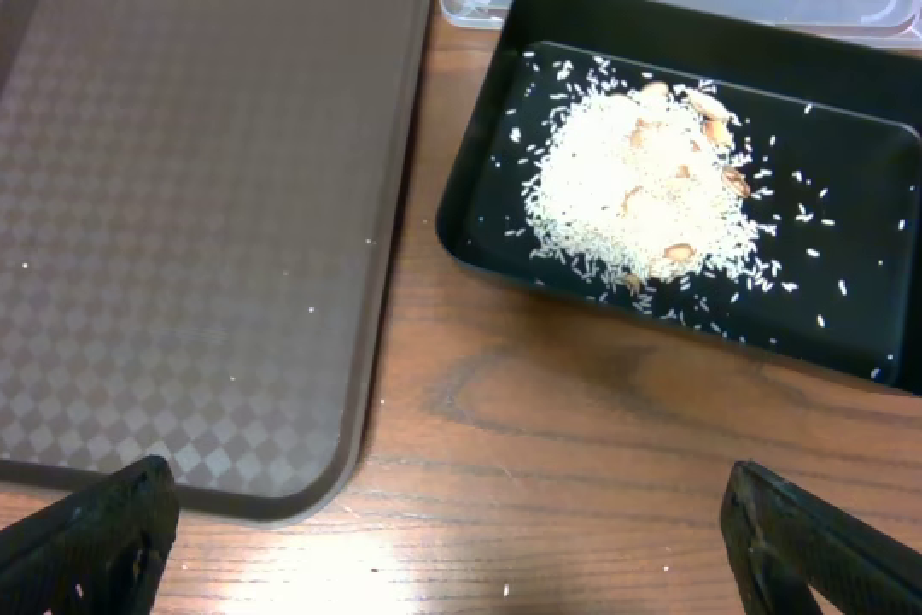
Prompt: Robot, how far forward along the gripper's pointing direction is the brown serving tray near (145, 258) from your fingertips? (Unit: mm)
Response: 246 mm.

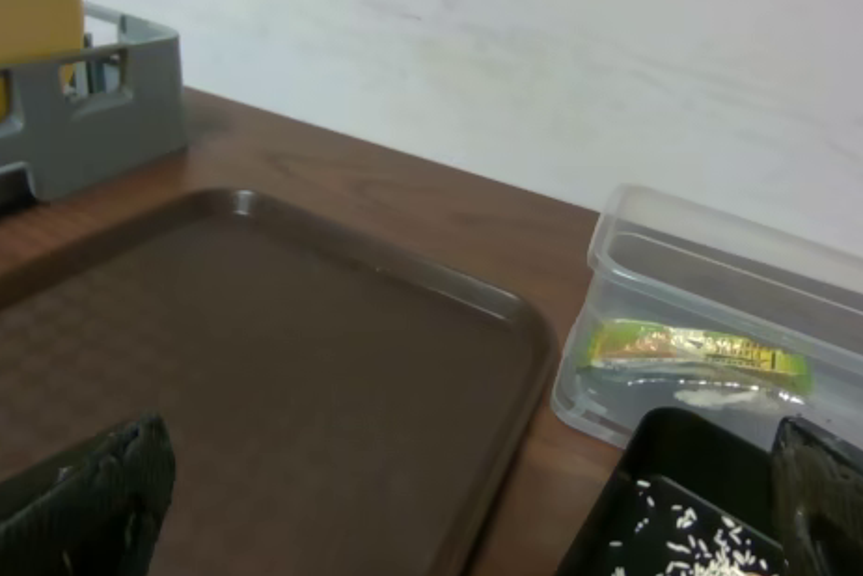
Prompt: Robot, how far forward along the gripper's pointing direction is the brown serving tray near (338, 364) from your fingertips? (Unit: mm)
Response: 219 mm.

